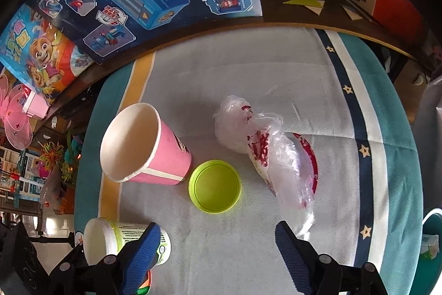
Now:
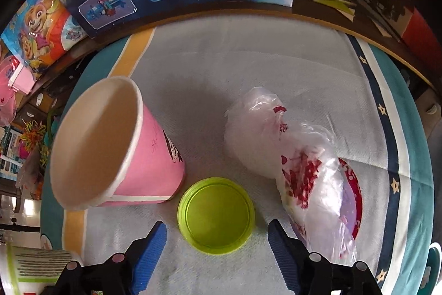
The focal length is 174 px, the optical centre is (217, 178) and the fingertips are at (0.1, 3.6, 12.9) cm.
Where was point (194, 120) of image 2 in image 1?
[194, 123]
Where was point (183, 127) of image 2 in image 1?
[187, 129]
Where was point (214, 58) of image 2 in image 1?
[204, 74]
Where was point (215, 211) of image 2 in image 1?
[214, 183]
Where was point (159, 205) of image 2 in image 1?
[175, 185]
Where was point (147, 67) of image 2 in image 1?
[154, 88]
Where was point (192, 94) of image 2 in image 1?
[191, 105]
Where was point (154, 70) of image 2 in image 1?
[160, 89]
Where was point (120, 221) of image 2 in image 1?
[147, 199]
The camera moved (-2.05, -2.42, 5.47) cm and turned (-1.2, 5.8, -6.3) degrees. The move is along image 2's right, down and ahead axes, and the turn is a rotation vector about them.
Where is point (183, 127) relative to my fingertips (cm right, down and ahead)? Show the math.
Same point in image 1: (187, 129)
Lens distortion: small
Without the rotation = (187, 129) rotated by (1.2, -5.8, 6.3) degrees = (174, 120)
Disparity in x = 174 - 183 = -9 px, too small to triangulate
Estimated depth ~ 14.9 cm
Right of the camera ~ -3.1 cm
Down from the camera ~ -4.6 cm
From the fingertips = (right, down, depth) - fingertips = (-3.1, -4.6, 14.9) - (0.1, 3.6, 12.9) = (-3.2, -8.2, 2.0) cm
Is that point where the fingertips would close? no
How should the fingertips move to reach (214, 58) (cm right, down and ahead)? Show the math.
Same point in image 1: (204, 74)
Lens distortion: significant, but it mostly cancels in the depth
Without the rotation = (204, 74) rotated by (1.2, -5.8, 6.3) degrees = (198, 66)
Disparity in x = 198 - 214 = -16 px
Pixels from centre = 198 - 217 = -19 px
Depth = (focal length * move right - pixels from centre * move ahead) / disparity = (174 * (-2.05) - (-19) * 5.47) / (-16) = (-356.7 - (-103.93)) / (-16) = -252.77 / (-16) = 15.8 cm
Right of the camera ~ -0.3 cm
Down from the camera ~ -13.3 cm
From the fingertips = (right, down, depth) - fingertips = (-0.3, -13.3, 15.8) - (0.1, 3.6, 12.9) = (-0.4, -16.9, 2.9) cm
Is that point where the fingertips would close? no
